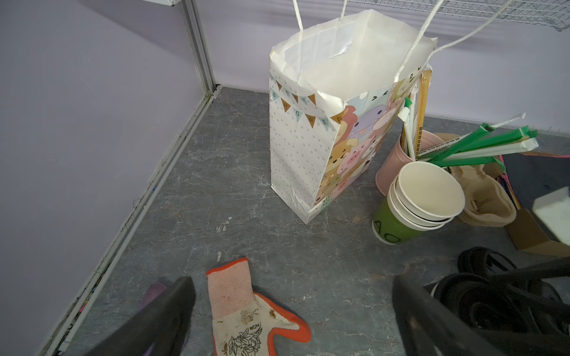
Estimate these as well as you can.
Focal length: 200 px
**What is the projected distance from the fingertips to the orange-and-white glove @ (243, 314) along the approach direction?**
11.5 cm

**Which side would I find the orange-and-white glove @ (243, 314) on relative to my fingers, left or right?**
Left

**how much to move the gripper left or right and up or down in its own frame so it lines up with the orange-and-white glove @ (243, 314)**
6.5 cm left, then 21.8 cm down

